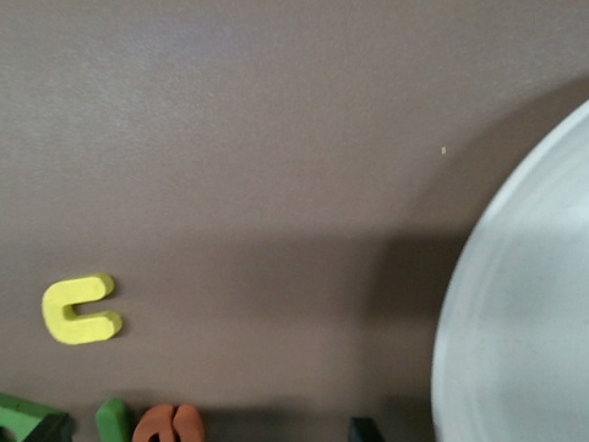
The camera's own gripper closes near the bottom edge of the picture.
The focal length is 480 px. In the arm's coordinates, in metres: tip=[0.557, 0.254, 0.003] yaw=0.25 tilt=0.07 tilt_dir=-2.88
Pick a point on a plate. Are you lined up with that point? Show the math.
Plate: pixel (534, 358)
Spot straight below the gripper: (218, 415)
Offset right in the picture ≈ 0.109 m
Offset up in the picture ≈ 0.025 m
Picture right, in the arm's axes = (cos(yaw), sin(yaw)) = (cos(0.25), sin(0.25)) = (0.969, 0.247)
Picture up, in the arm's axes = (-sin(yaw), cos(yaw)) = (-0.247, 0.969)
Move = offset right × picture right + offset up × picture up = 0.109 × (0.969, 0.247) + 0.025 × (-0.247, 0.969) = (0.099, 0.051) m
New position = tip + move = (0.557, 0.254) + (0.099, 0.051) = (0.656, 0.305) m
Length of the move = √(0.099² + 0.051²) = 0.111 m
Lined up (within 0.02 m)? 0.111 ≥ 0.02, so no
